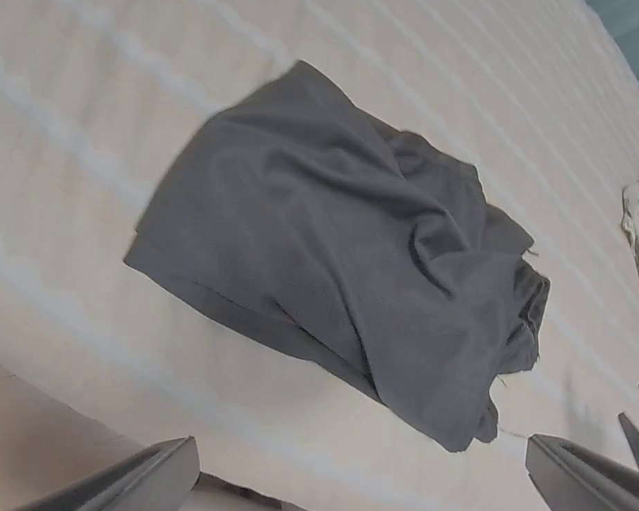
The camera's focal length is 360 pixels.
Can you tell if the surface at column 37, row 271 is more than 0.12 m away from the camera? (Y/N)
Y
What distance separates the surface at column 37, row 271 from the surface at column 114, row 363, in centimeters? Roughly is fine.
6 cm
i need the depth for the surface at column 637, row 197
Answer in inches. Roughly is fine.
20 in
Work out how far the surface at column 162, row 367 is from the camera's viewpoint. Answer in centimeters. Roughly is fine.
18 cm
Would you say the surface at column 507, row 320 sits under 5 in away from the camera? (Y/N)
N
